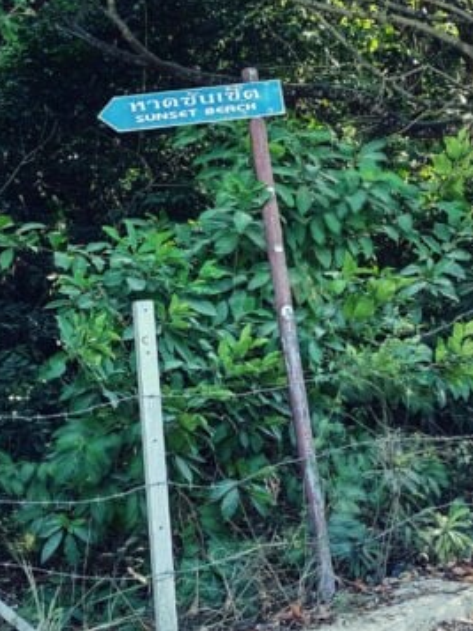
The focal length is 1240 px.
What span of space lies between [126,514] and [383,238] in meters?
2.64

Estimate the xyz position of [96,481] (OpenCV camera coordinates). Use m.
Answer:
(-0.66, 0.77, 5.90)

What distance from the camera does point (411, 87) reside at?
29.5 feet

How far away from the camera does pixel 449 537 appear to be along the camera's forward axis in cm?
638

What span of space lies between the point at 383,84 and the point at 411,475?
3.13 metres

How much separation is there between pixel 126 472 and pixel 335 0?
4127 millimetres

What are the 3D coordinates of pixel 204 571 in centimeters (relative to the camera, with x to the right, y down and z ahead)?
(-15, 117, 587)

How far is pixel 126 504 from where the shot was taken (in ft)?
19.3

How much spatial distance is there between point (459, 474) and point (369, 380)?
3.82 ft

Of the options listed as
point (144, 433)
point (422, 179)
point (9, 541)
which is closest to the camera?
point (144, 433)

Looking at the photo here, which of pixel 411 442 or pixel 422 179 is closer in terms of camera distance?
pixel 411 442

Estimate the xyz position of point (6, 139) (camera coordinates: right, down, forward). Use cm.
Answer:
(-180, -137, 951)

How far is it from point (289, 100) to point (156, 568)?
175 inches

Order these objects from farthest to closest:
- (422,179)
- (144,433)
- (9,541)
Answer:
(422,179) > (9,541) > (144,433)

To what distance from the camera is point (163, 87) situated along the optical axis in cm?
913

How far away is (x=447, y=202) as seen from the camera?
697 cm

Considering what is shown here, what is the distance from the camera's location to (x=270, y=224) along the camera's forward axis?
584cm

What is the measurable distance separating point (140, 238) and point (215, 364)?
0.83 m

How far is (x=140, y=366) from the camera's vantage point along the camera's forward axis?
543 centimetres

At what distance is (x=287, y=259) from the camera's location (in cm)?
656

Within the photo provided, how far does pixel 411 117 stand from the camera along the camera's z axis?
8.60 m

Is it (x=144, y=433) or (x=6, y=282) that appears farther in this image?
(x=6, y=282)

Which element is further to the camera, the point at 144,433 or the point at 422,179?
the point at 422,179
